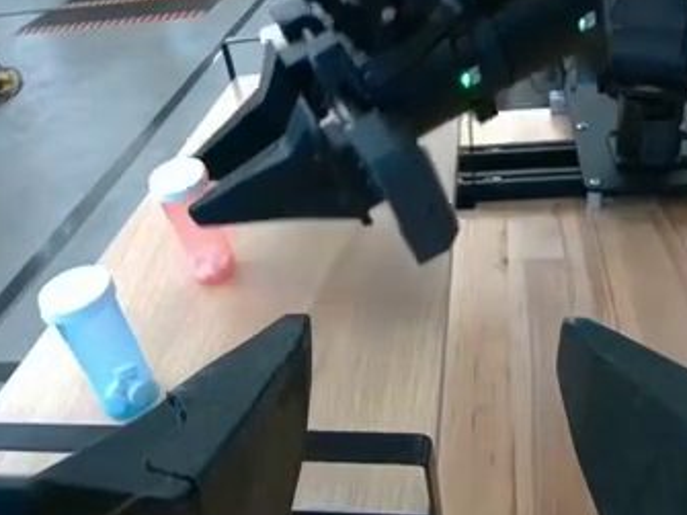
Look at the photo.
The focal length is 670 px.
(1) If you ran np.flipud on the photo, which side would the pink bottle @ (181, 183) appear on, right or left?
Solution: Left
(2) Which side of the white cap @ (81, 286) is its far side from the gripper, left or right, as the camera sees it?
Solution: Left
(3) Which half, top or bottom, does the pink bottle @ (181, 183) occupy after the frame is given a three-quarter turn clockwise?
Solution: Bottom
